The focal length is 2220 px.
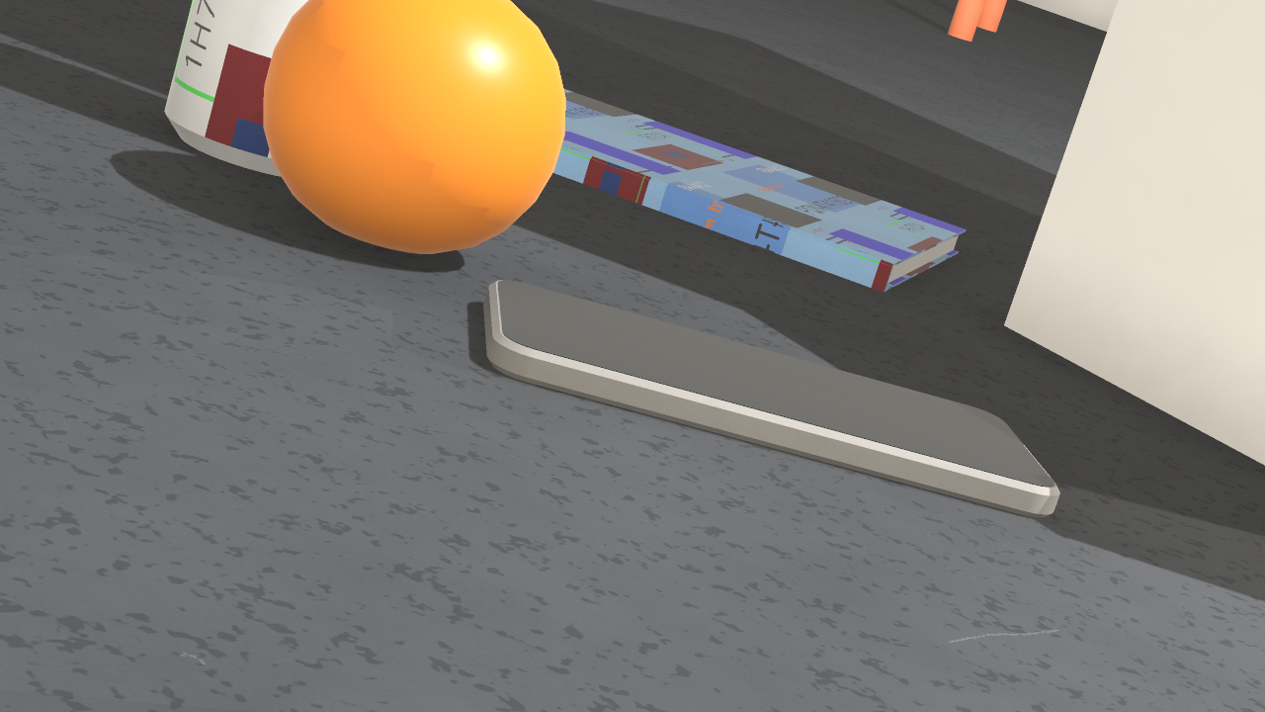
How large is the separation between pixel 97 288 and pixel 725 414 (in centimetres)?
14.8

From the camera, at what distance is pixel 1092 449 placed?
638mm

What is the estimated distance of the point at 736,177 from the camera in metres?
0.866

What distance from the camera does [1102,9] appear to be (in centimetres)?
408.5

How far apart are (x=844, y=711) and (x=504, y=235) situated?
1.061 feet

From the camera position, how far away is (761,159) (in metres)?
0.936

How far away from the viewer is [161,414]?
1.386 ft

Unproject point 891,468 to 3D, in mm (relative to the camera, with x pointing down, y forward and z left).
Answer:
(27, 535, -63)

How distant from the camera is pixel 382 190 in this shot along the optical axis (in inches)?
22.79

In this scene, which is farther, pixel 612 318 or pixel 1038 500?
pixel 612 318

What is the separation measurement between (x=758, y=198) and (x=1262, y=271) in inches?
8.02

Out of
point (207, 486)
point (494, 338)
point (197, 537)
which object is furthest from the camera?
point (494, 338)

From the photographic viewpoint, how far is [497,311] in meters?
0.549

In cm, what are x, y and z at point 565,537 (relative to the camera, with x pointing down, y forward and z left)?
(3.5, 42.4, 1.3)

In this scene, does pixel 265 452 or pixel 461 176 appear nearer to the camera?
pixel 265 452

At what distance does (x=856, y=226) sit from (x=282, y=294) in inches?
13.68

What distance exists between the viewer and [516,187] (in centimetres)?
59.3
